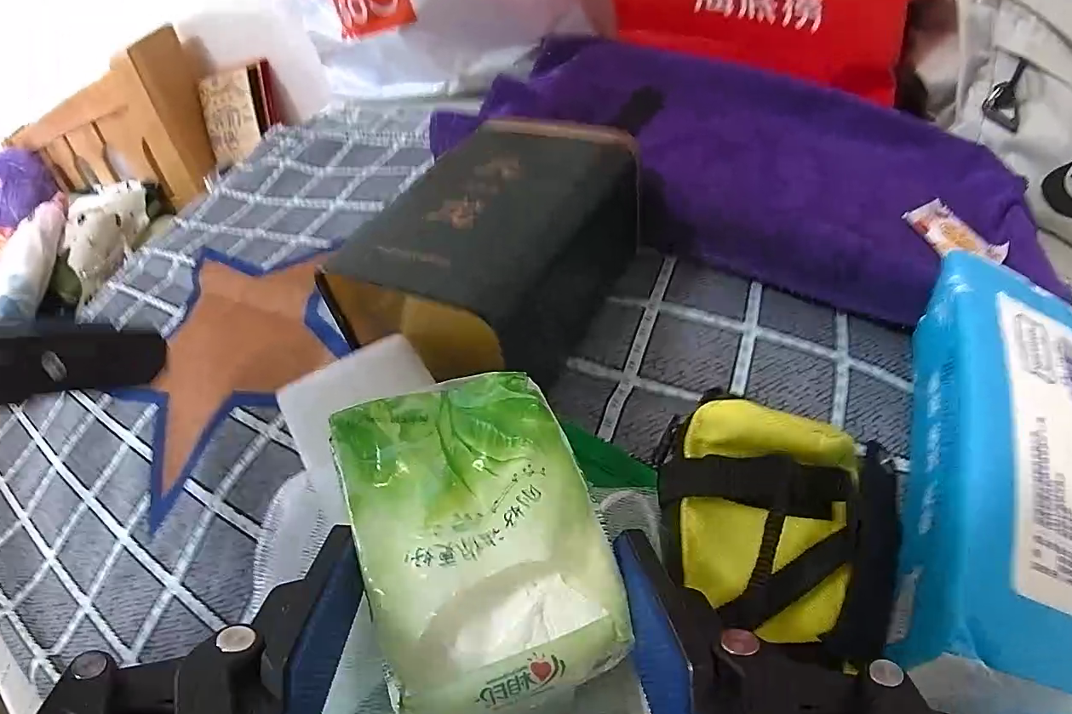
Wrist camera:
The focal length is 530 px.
width of the green tissue pack	2 in.
closer to camera (the purple towel seen at 777,180 vs the green tissue pack)	The green tissue pack.
